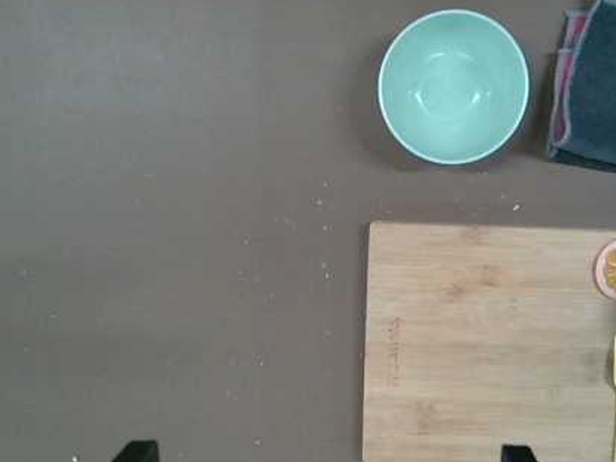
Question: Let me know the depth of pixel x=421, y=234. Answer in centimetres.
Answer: That's 51.4cm.

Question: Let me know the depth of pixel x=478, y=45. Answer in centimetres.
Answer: That's 46.4cm.

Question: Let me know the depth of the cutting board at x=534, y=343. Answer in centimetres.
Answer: That's 51.3cm.

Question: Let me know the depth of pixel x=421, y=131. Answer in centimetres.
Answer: That's 49.0cm.

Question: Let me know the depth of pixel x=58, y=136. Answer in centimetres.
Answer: That's 55.7cm.

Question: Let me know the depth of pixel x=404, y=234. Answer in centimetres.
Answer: That's 51.6cm.

